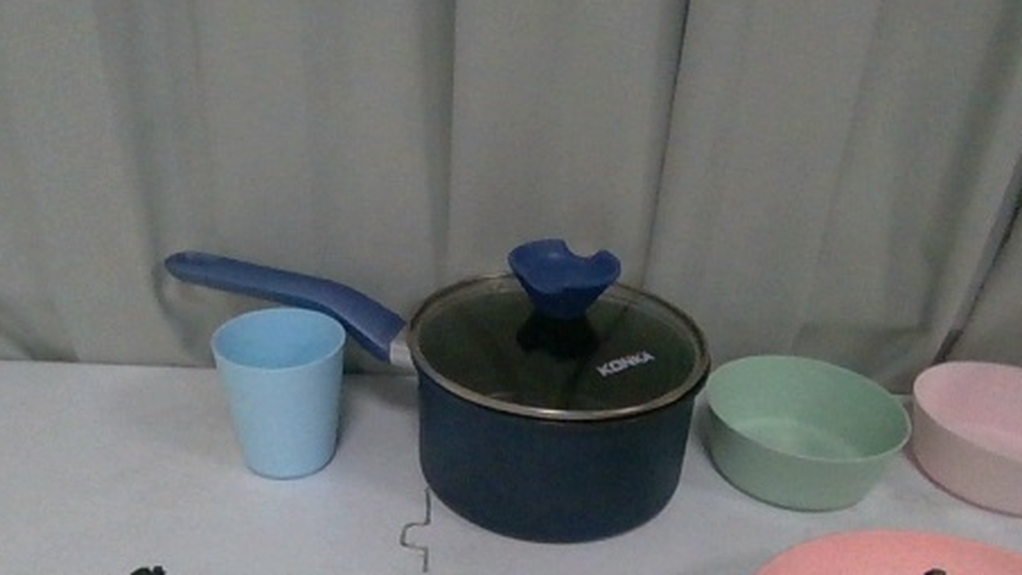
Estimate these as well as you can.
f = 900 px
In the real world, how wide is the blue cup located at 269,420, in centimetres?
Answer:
6.5 centimetres
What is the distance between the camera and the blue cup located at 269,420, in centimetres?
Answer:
51.9 centimetres
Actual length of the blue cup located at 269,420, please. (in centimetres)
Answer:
10.3 centimetres
